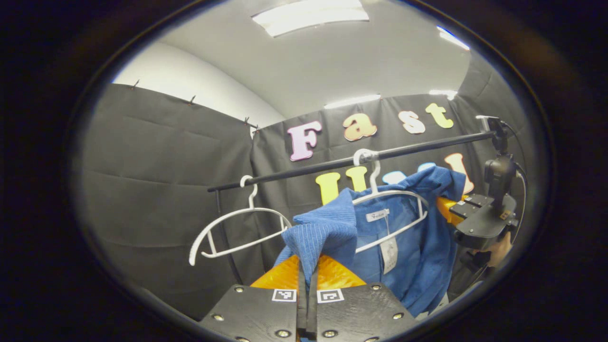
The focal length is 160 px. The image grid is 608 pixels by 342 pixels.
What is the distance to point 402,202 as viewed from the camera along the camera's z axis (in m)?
0.27

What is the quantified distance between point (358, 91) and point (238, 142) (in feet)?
7.32

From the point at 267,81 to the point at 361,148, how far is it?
2.06 m

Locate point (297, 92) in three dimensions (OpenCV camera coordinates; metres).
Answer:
(-0.114, -1.583, 2.293)

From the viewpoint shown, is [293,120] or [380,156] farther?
[293,120]

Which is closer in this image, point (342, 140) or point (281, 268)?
point (281, 268)

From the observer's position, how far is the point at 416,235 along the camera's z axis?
0.773 feet

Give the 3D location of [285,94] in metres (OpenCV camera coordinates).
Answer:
(-0.331, -1.560, 2.318)

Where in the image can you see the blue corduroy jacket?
(403, 247)

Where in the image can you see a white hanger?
(373, 182)

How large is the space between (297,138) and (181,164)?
0.88 meters

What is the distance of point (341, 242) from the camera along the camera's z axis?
0.14m

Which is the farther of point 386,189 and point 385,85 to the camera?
point 385,85

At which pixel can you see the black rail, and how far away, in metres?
(332, 166), 0.307 metres

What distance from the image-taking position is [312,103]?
101.59 inches

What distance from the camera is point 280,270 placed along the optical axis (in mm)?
91

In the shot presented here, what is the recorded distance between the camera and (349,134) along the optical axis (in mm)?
1013

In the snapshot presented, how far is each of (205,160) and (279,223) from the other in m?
0.72

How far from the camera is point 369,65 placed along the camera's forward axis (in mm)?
1557

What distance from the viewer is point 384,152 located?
0.27m
